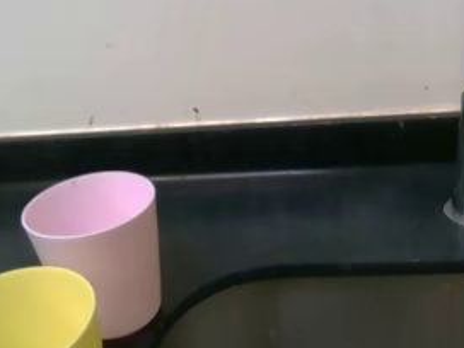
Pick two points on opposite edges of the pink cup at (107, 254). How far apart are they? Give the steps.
Real span ≈ 6.6 cm
Endpoints: (39, 260), (158, 251)
Span in the image = √((158 − 39)² + (260 − 251)²) = 119 px
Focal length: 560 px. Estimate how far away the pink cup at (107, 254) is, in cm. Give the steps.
Depth = focal length × real span / span in the image = 560 × 6.6 / 119 = 31.1 cm
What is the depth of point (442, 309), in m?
0.35
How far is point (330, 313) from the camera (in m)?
0.34
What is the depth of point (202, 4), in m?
0.46
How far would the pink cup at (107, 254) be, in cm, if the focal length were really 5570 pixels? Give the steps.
Depth = focal length × real span / span in the image = 5570 × 6.6 / 119 = 308.9 cm
